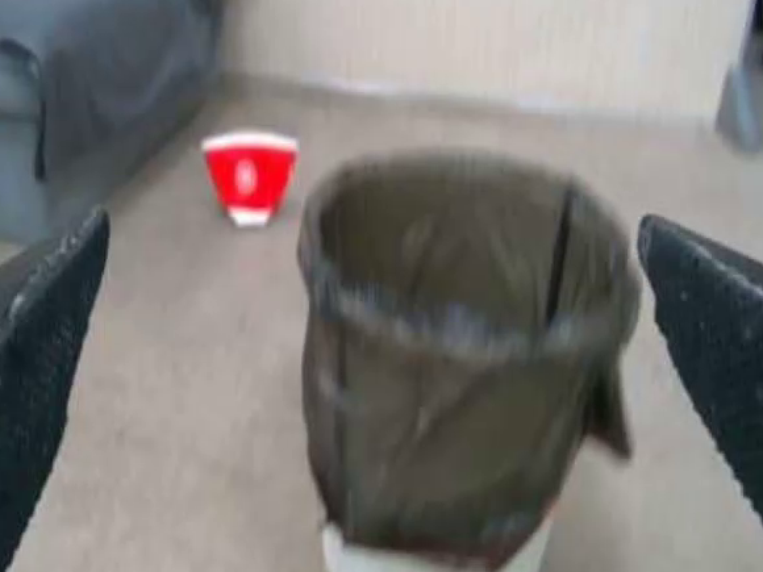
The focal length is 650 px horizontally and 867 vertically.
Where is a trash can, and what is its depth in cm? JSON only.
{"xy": [459, 385], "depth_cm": 39.6}
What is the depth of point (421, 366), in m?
0.40
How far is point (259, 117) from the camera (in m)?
1.40
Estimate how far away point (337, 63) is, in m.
1.53
